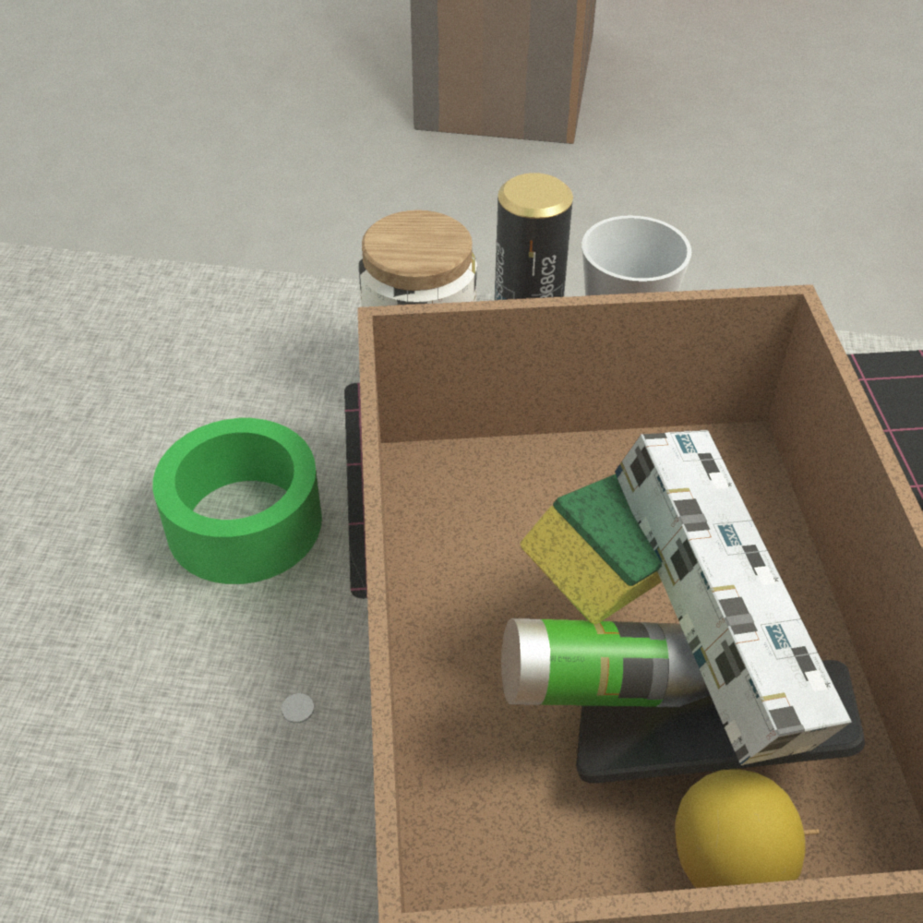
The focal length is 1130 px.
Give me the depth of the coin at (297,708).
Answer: Approx. 65.8 centimeters
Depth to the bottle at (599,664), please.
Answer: Approx. 57.5 centimeters
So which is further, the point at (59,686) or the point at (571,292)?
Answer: The point at (571,292)
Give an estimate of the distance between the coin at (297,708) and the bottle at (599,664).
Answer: Approx. 19.0 centimeters
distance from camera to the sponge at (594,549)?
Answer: Approx. 58.0 centimeters
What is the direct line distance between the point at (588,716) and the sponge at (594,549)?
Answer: Approx. 11.3 centimeters
